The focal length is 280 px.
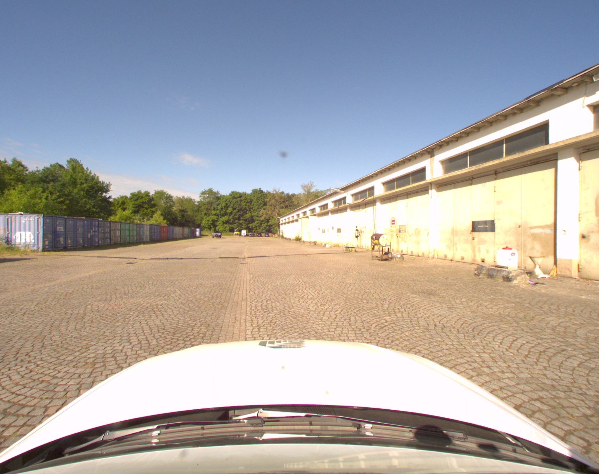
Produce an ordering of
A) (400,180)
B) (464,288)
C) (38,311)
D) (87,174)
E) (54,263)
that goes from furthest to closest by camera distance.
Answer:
(87,174) > (400,180) > (54,263) > (464,288) > (38,311)

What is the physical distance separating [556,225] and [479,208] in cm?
313

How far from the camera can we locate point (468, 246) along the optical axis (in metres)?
12.7

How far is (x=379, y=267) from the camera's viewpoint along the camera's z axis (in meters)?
11.9

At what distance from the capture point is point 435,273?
10045 millimetres

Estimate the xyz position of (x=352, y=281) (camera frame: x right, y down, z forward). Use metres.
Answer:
(1.57, 1.34, 8.63)

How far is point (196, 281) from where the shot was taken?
8.59 meters

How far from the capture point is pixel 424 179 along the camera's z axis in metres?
15.8

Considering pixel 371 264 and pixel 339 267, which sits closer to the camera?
pixel 339 267

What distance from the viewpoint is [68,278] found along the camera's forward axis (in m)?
9.32

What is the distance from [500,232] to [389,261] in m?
4.41

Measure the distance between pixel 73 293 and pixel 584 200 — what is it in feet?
45.6

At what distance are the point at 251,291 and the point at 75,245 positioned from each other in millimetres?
22311

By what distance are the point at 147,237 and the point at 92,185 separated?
2814 cm

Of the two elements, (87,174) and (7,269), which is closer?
(7,269)

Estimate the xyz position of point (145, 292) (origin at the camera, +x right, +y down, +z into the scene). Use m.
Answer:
(-3.89, 1.39, 6.81)

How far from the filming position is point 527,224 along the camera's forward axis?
33.4 feet

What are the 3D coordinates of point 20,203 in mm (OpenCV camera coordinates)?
(-25439, -2988, 23591)

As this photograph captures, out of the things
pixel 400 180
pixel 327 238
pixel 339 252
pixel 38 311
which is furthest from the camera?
pixel 327 238

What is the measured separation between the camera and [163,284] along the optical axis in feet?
26.2

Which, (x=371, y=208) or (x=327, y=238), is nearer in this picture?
(x=371, y=208)

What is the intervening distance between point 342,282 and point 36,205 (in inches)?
1260

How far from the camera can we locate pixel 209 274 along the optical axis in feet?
33.3
